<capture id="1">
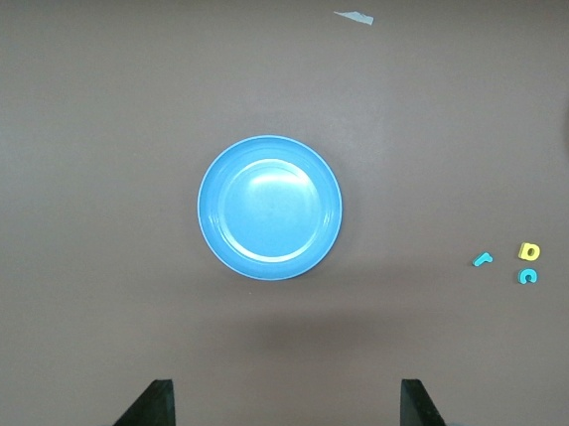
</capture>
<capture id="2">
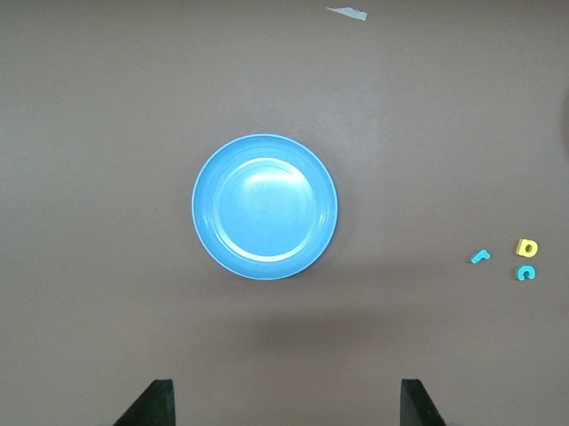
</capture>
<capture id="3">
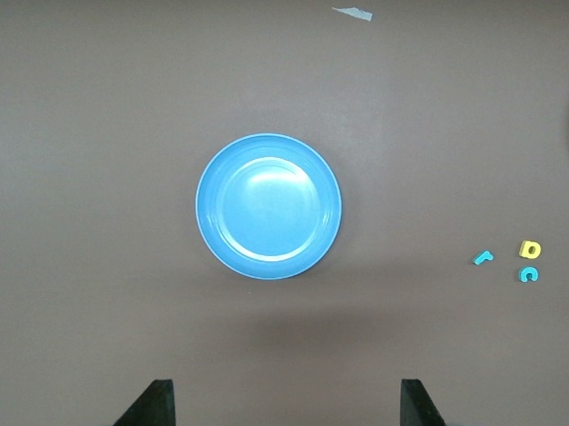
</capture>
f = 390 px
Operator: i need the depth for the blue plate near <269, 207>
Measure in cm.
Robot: It's 54.0 cm away.
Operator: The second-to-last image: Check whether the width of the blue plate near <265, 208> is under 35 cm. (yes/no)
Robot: Yes.
